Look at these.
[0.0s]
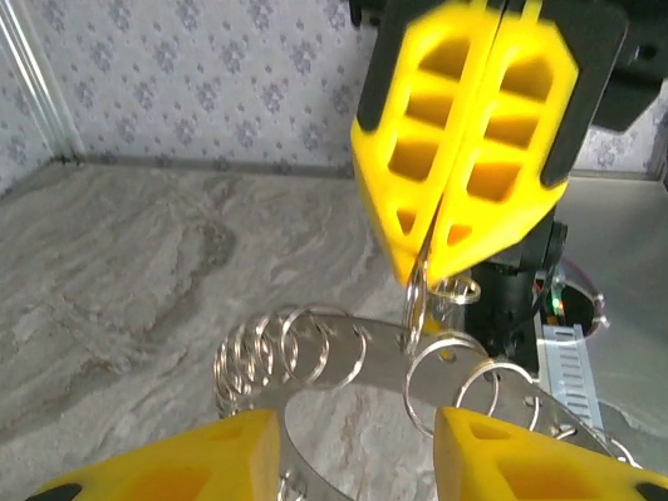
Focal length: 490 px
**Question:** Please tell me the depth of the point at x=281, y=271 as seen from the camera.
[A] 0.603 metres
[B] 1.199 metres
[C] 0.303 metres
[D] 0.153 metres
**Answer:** [A] 0.603 metres

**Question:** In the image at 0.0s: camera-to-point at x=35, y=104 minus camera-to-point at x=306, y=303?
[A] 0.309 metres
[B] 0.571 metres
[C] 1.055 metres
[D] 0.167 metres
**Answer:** [A] 0.309 metres

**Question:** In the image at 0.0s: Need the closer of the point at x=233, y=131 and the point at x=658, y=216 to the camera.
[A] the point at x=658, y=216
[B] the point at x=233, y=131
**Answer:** [A] the point at x=658, y=216

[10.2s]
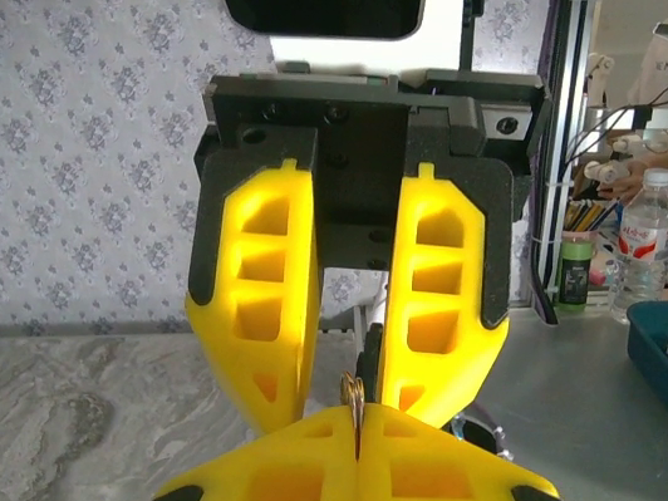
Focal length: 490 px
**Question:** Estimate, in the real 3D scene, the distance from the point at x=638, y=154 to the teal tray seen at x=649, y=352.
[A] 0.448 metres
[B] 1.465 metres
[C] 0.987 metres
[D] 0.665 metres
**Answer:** [D] 0.665 metres

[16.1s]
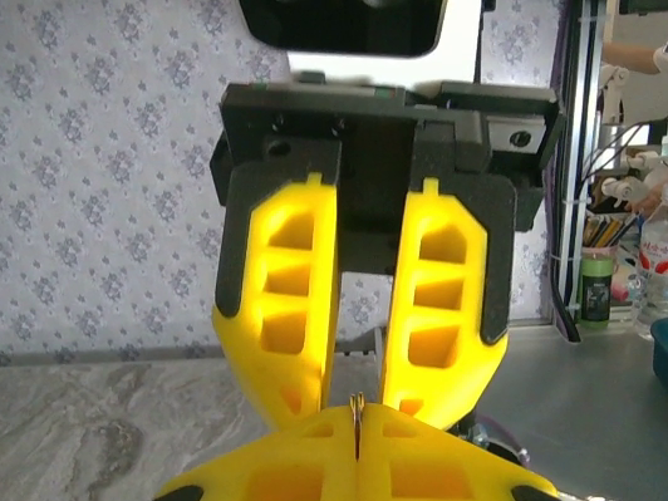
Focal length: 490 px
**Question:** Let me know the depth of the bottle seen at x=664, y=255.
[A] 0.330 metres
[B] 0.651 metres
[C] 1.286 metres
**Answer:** [B] 0.651 metres

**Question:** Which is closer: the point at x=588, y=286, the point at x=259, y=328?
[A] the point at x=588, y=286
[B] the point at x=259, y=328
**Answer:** [B] the point at x=259, y=328

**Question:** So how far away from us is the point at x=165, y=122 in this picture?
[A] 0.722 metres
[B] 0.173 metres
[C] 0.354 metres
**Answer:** [A] 0.722 metres

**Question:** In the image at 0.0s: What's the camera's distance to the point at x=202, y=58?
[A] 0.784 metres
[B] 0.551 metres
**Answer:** [A] 0.784 metres

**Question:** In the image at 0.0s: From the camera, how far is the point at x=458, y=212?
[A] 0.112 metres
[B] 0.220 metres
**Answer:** [A] 0.112 metres

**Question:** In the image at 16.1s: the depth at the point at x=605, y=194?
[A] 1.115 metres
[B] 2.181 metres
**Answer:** [A] 1.115 metres

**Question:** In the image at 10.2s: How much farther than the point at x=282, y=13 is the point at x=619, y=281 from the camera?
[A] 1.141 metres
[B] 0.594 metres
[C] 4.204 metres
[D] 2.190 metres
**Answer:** [B] 0.594 metres

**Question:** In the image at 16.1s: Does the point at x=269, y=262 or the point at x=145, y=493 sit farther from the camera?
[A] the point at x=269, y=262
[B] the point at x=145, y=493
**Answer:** [B] the point at x=145, y=493

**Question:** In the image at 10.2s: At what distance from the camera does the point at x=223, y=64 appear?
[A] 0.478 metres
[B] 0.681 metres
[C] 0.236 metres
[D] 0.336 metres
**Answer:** [B] 0.681 metres

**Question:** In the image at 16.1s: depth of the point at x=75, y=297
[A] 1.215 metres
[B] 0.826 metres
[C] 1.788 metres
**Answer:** [B] 0.826 metres

